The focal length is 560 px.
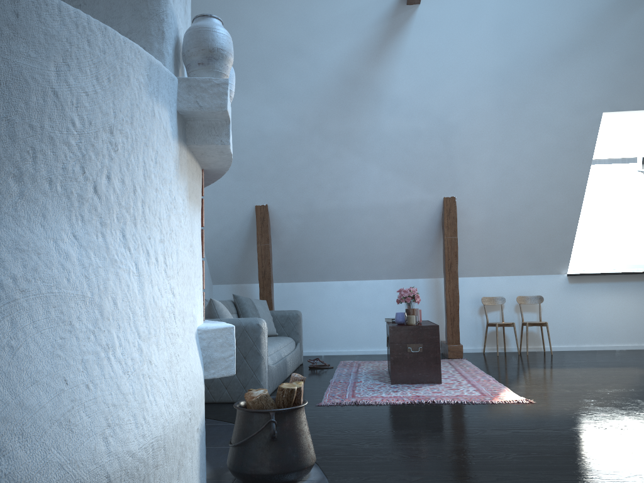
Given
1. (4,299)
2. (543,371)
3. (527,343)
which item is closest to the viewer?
(4,299)

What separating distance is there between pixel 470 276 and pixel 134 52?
6002 mm

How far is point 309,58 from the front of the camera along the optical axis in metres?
5.64

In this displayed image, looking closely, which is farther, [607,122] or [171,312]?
[607,122]

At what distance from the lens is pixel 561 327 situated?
6987mm

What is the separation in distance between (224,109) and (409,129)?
420 centimetres

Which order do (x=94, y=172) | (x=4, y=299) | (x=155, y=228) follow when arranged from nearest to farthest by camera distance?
1. (x=4, y=299)
2. (x=94, y=172)
3. (x=155, y=228)

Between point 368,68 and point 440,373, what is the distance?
3.07m

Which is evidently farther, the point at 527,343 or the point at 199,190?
the point at 527,343

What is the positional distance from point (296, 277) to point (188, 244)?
5.14 meters

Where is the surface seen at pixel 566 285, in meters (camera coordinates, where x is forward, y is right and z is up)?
(7.03, 3.09, -0.55)

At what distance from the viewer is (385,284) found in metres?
7.23

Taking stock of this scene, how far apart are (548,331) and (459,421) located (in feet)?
12.4

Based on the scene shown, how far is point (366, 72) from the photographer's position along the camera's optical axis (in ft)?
18.7

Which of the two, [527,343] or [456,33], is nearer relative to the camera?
[456,33]

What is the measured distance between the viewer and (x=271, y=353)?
4.80 meters

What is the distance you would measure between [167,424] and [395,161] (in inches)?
199

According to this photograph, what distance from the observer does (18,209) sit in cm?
136

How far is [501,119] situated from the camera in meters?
5.91

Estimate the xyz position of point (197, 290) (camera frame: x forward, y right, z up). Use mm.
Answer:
(2333, -522, -207)

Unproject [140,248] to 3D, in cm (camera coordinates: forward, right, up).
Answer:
(172, -56, -2)

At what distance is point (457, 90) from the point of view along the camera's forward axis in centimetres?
575

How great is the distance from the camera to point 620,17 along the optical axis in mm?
5269
